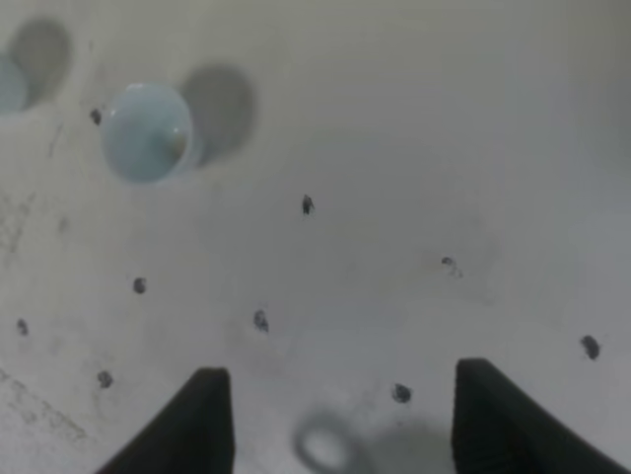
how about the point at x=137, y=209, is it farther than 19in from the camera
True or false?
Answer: false
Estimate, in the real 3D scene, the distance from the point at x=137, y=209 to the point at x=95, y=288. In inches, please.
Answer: 2.2in
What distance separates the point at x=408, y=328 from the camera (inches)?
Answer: 11.8in
